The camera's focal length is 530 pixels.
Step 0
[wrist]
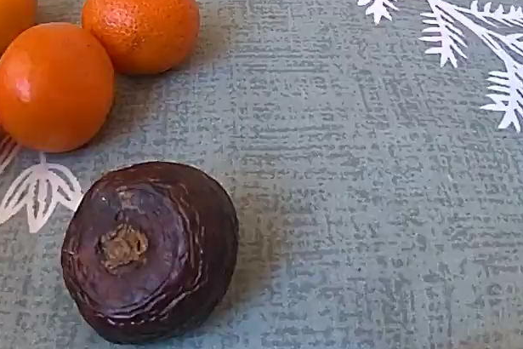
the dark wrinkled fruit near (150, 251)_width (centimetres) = 4
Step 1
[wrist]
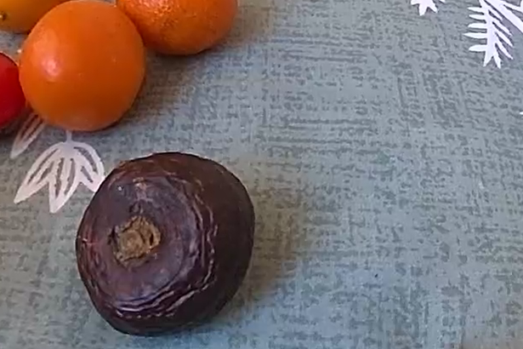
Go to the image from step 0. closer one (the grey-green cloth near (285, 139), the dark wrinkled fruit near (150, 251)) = dark wrinkled fruit
